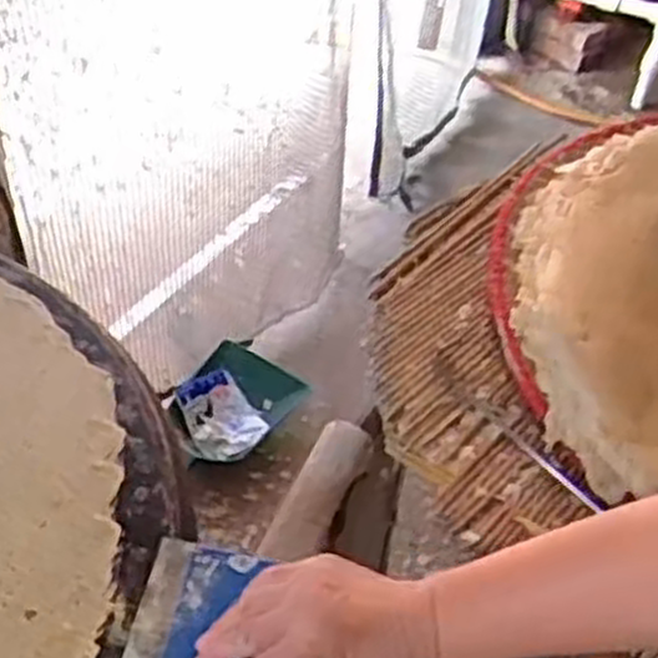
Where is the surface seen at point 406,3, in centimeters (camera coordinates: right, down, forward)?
(16.1, -69.3, 217.2)

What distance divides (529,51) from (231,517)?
1.46 meters

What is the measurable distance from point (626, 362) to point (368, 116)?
1.19 metres

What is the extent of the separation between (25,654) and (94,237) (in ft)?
2.88

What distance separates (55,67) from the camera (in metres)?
1.18

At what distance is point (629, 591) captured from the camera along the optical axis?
0.49 meters

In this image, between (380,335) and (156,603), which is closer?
(156,603)

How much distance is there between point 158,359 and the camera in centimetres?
161.1

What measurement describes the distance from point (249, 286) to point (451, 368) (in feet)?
2.87

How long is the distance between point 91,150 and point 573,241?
25.54 inches

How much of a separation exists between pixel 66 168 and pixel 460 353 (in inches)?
25.49

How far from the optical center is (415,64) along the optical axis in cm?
229.7

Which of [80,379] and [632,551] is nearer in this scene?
[632,551]

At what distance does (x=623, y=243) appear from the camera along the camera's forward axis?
0.90 m

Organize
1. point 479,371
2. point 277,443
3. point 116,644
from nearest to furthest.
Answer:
point 116,644
point 479,371
point 277,443

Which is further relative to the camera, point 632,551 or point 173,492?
point 173,492

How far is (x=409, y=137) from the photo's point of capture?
2060 millimetres

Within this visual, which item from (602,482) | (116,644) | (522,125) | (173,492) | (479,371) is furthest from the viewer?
(522,125)

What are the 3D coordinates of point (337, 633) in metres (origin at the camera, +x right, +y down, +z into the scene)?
(0.004, 0.159, 0.503)

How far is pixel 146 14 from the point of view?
2.43 metres

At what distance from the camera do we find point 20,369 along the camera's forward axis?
2.333ft

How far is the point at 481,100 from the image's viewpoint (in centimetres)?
223.9

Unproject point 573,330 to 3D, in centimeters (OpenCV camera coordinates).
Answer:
(19.6, 0.3, 81.4)
